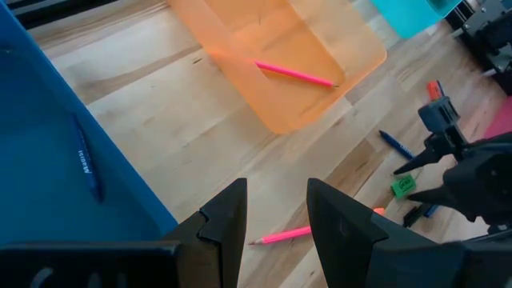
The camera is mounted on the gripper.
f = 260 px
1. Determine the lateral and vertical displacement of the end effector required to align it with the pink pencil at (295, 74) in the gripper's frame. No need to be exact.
4 cm right and 3 cm up to line up with the pink pencil at (295, 74).
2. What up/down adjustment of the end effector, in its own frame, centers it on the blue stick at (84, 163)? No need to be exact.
The up/down move of the end effector in its own frame that lines it up with the blue stick at (84, 163) is 4 cm down.
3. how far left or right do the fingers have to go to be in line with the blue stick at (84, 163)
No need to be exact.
17 cm left, roughly.
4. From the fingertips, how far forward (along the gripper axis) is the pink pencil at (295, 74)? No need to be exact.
Something like 27 cm.
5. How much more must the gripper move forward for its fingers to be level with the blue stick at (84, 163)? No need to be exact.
Close to 12 cm.
